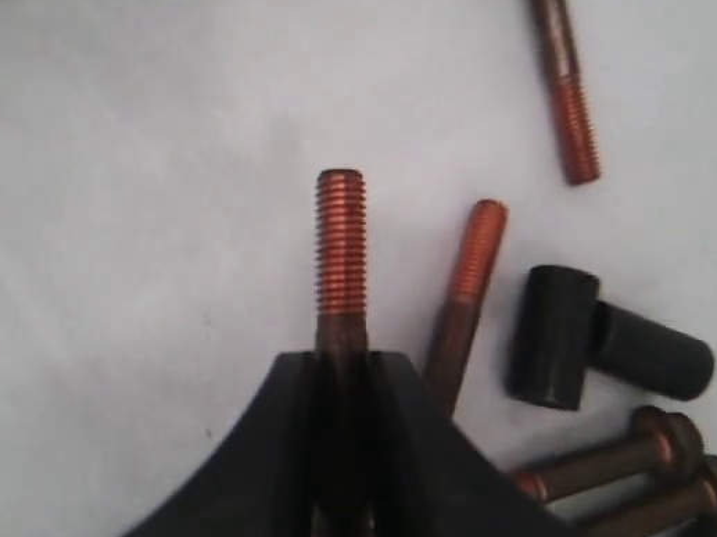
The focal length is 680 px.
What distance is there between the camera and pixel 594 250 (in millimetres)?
185

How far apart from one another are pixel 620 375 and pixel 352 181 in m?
0.09

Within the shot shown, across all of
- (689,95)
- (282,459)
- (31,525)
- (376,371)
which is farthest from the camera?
(689,95)

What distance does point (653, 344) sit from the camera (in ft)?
0.56

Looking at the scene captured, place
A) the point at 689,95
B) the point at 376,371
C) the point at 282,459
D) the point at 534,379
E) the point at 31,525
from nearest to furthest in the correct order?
1. the point at 282,459
2. the point at 376,371
3. the point at 31,525
4. the point at 534,379
5. the point at 689,95

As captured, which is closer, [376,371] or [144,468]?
[376,371]

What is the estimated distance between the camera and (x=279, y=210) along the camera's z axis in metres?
0.16

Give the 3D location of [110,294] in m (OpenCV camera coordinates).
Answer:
(-0.053, 0.006, 0.146)

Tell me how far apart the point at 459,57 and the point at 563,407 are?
89 millimetres

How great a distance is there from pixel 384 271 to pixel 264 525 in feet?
0.33

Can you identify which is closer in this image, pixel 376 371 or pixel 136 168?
pixel 376 371

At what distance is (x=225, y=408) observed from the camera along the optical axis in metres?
0.15

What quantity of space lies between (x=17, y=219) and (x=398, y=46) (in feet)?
0.32

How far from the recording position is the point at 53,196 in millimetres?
142

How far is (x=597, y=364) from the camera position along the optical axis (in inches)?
6.64

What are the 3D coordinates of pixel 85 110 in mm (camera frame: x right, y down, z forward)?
(-59, -34, 144)

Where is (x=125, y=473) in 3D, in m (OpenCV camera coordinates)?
(-0.049, 0.043, 0.146)

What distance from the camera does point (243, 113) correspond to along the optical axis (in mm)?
156

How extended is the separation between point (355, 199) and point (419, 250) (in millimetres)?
56

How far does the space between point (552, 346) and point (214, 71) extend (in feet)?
0.33

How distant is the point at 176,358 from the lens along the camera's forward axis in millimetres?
150

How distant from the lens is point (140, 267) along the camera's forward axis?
0.15m

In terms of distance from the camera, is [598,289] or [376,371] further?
[598,289]
